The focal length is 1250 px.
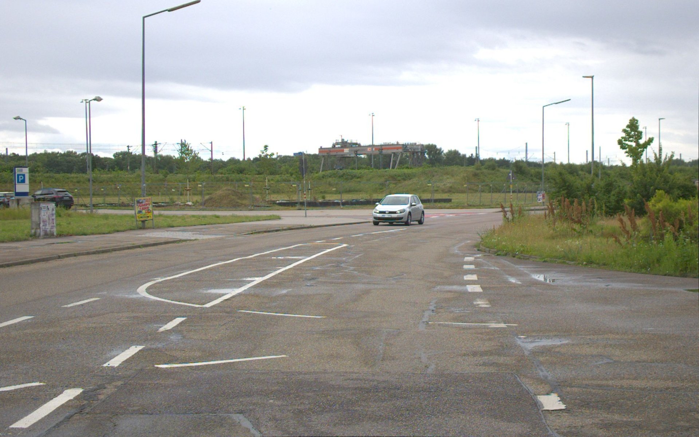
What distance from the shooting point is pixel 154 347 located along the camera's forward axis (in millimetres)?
12912

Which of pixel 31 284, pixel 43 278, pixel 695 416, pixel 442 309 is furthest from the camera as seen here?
pixel 43 278

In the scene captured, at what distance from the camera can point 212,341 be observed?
1338cm

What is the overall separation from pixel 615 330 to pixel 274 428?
7347mm

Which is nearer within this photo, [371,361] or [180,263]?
[371,361]

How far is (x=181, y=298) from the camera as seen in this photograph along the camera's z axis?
62.5ft

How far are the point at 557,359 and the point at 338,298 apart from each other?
297 inches

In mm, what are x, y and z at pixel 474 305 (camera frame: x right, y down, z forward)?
(1863, 1327, 18235)

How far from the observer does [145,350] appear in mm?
12527

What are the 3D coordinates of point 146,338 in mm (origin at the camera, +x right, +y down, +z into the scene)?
(-2193, 1347, 13630)

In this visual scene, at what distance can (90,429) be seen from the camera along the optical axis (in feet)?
27.8

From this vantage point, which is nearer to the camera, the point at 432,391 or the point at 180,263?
the point at 432,391

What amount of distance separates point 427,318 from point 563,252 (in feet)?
47.5

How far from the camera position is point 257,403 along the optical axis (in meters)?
9.50

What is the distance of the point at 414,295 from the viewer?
20.1 meters

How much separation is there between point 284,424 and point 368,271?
16.9m

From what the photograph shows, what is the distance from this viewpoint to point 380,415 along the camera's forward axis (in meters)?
8.87

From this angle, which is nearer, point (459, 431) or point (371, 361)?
point (459, 431)

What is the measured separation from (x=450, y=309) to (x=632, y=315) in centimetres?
258

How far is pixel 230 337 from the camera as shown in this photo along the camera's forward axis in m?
13.9

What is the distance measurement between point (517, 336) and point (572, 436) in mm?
5756

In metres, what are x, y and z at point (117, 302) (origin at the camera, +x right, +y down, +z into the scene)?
(-3.37, 1.28, 18.33)

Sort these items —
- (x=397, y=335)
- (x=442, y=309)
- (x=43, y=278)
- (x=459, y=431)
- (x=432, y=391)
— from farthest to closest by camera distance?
(x=43, y=278) > (x=442, y=309) > (x=397, y=335) > (x=432, y=391) > (x=459, y=431)
